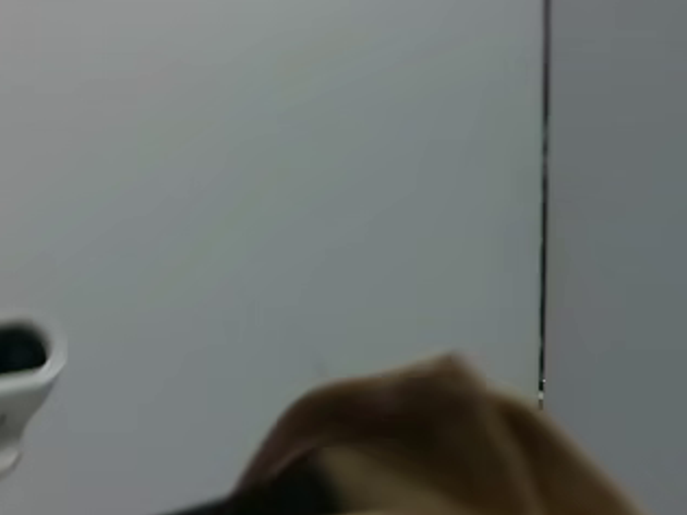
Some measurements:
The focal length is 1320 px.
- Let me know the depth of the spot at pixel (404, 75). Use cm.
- 89.3 centimeters.
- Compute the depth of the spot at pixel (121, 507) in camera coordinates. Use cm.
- 80.6 centimeters.
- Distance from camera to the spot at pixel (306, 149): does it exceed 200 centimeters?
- No.
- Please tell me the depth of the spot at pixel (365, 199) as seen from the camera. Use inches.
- 34.3 inches.
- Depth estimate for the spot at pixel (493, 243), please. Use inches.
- 35.1 inches.
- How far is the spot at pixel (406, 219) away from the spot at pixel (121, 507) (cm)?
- 25.8 centimeters.
